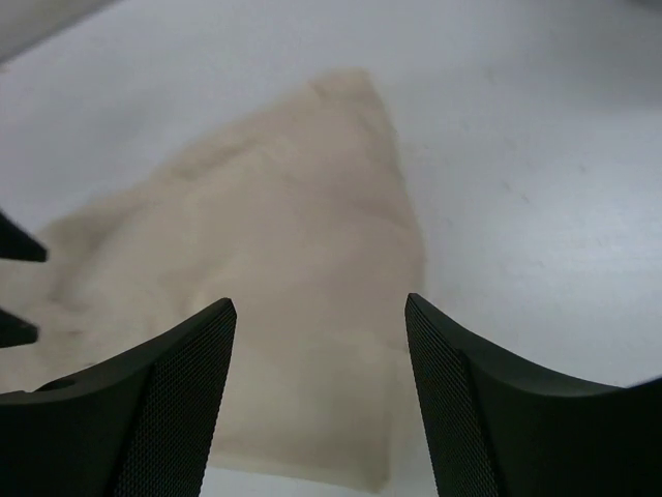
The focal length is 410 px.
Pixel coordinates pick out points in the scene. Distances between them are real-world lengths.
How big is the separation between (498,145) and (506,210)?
0.164 feet

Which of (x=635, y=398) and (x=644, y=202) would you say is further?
(x=644, y=202)

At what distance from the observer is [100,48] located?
565 mm

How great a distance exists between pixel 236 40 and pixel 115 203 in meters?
0.232

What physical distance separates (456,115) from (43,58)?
2.190 feet

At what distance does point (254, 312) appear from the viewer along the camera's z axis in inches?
13.85

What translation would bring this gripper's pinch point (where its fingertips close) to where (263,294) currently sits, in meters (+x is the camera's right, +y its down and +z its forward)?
(-0.055, 0.017, 0.203)

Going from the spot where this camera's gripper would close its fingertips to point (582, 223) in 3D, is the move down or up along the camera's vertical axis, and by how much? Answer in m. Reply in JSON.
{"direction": "up", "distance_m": 0.038}

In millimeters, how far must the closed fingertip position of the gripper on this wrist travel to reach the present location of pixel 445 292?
161

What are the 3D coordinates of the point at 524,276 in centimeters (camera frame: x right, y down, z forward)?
(12.8, 1.6, 26.9)

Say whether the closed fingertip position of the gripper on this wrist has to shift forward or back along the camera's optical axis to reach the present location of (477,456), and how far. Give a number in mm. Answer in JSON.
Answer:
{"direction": "back", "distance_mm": 73}

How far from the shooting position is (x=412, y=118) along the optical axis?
32.9cm

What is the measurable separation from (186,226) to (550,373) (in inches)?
15.16

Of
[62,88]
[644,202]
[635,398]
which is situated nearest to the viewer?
[635,398]

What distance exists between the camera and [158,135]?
0.468 m

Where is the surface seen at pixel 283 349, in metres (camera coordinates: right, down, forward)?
(-0.040, 0.079, 0.332)

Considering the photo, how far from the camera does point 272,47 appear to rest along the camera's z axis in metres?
0.417

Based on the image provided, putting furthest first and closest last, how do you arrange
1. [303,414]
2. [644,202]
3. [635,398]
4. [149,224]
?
1. [149,224]
2. [303,414]
3. [644,202]
4. [635,398]

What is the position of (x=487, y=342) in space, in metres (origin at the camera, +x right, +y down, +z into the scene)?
(0.038, 0.022, 0.099)

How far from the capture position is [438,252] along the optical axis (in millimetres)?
295

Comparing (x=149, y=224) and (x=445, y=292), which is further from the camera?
(x=149, y=224)

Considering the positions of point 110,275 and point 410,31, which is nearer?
point 410,31

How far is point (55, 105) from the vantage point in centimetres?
58.8

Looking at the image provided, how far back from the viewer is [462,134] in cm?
30.8

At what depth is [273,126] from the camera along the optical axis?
1.289 ft

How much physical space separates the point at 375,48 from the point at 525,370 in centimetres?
34.6

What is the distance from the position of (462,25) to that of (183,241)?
31.8 centimetres
